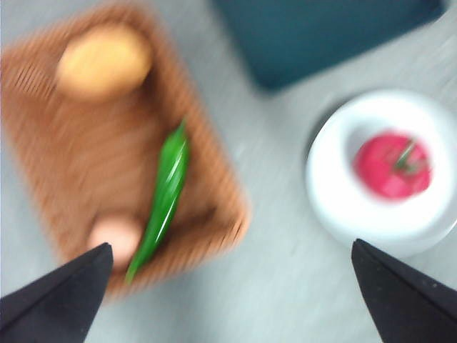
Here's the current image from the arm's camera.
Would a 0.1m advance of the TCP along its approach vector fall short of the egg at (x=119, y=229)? Yes
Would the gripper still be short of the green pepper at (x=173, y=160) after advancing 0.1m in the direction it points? Yes
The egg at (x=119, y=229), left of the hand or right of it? Left
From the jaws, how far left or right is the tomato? Right by 0.162m
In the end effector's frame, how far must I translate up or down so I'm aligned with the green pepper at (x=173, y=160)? Down by 0.041m
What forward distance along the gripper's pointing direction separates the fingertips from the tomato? About 0.214m
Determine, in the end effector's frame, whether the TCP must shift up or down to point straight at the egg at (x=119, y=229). Down
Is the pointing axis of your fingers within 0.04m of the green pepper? No
